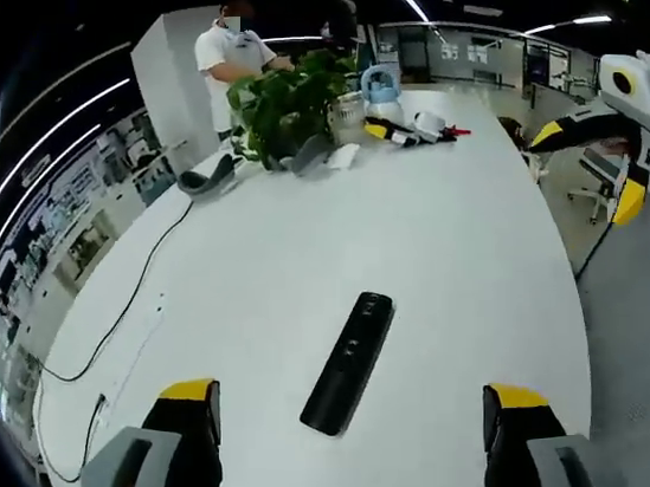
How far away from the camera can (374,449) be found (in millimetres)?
150

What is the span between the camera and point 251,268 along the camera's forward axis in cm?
35.7

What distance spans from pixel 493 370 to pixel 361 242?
0.230 metres

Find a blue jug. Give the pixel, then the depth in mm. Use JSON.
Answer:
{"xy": [380, 82], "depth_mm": 588}

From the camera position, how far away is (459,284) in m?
0.250

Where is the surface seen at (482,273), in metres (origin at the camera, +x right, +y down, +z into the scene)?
(0.184, 0.033, 0.251)

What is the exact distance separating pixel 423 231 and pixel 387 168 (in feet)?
0.700

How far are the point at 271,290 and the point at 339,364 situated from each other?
0.470ft

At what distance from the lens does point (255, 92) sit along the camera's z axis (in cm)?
50.8

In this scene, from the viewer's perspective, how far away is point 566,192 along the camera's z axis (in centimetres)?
131.3

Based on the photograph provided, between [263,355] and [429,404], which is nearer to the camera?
[429,404]

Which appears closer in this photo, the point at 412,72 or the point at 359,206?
the point at 359,206

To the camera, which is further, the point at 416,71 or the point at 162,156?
the point at 416,71

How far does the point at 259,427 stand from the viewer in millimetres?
186

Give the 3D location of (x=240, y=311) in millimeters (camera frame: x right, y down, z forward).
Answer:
(-110, 85, 301)

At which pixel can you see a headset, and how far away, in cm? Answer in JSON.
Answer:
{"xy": [211, 181], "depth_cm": 57.3}

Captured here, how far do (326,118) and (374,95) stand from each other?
0.543 ft

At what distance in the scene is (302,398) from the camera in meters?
0.201

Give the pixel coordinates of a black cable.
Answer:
[117, 323]

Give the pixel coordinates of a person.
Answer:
(233, 59)

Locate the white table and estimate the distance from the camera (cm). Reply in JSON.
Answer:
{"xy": [436, 254], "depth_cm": 29.1}

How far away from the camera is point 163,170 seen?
2330 mm

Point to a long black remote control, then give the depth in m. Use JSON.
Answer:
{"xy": [348, 363], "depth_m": 0.206}
